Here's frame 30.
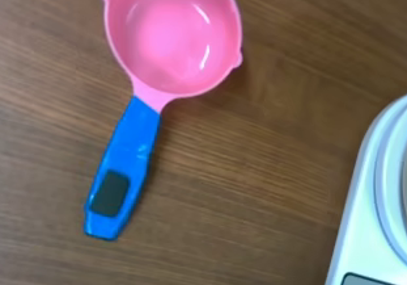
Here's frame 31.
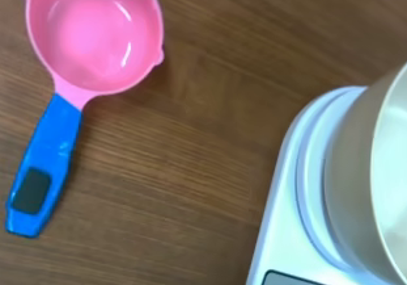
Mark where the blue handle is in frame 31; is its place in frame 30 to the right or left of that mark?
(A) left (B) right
B
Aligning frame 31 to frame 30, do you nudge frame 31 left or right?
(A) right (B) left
A
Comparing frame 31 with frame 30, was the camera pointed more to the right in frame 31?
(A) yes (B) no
A
